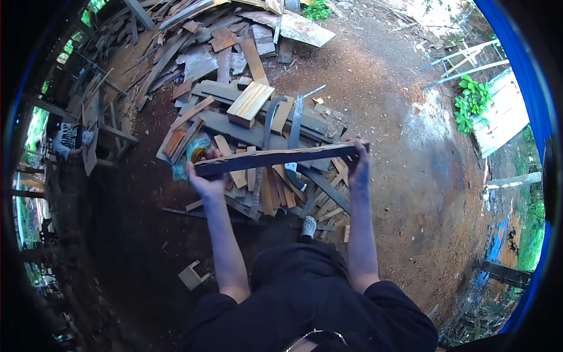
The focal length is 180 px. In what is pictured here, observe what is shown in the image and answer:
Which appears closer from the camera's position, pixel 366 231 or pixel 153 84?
pixel 366 231

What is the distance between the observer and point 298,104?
0.933 m

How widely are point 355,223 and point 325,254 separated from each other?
8.02 inches

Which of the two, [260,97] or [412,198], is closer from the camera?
[260,97]

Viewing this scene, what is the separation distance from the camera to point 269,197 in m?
0.910

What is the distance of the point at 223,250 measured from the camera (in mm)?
412

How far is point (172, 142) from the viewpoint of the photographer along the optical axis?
952mm

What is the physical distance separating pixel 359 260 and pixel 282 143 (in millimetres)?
671

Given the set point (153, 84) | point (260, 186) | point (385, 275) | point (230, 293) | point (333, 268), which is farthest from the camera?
point (153, 84)

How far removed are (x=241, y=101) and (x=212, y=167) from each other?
591 mm

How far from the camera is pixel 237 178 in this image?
899 millimetres

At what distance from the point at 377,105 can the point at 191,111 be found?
5.879 ft

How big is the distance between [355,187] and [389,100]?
1.841 meters

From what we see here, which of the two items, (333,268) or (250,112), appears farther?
(250,112)

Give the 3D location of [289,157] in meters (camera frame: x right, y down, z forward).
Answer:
(0.018, -0.057, 0.446)

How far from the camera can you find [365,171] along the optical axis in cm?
42.9

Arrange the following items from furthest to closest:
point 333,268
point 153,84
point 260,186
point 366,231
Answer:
point 153,84 → point 260,186 → point 333,268 → point 366,231

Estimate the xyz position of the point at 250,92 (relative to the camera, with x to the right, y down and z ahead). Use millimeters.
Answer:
(-181, -491, 914)

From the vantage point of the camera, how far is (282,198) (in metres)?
0.909

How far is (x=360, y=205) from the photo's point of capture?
0.438 metres

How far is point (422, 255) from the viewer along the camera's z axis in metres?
1.482

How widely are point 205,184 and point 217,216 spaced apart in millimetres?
90

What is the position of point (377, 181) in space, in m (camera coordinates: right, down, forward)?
(0.922, 0.016, 1.576)
